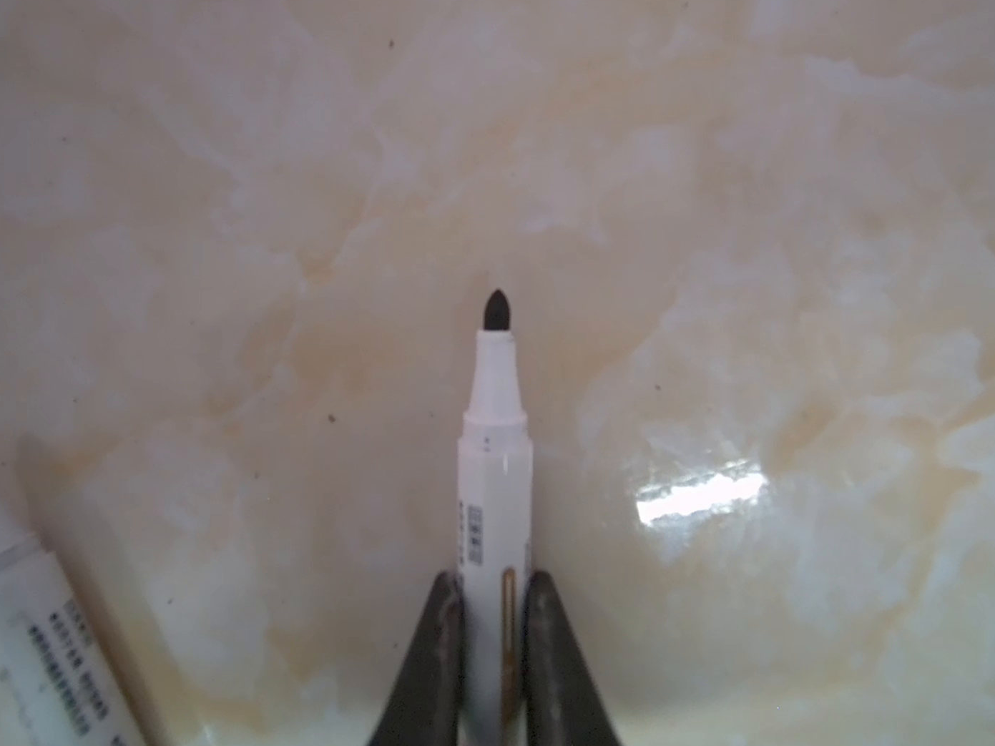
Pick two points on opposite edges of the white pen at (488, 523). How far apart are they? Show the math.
Actual size ≈ 1.2 cm
Endpoints: (458, 523), (531, 523)
Size in pixels = 531 − 458 = 73 px
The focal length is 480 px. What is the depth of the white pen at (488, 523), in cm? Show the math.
Depth = focal length × actual size ÷ size in pixels = 480 × 1.2 ÷ 73 = 7.9 cm
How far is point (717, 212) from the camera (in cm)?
8.1
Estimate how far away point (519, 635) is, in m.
0.082
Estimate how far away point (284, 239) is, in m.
0.085
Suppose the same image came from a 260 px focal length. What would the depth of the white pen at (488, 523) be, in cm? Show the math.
Depth = focal length × actual size ÷ size in pixels = 260 × 1.2 ÷ 73 = 4.3 cm
